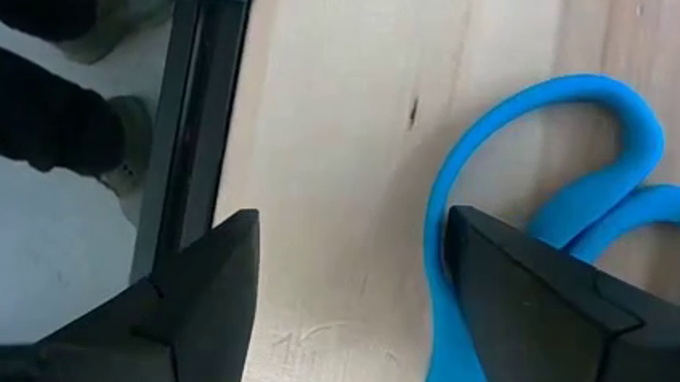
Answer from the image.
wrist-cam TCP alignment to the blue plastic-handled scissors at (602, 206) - 43 millimetres to the right; 11 millimetres up
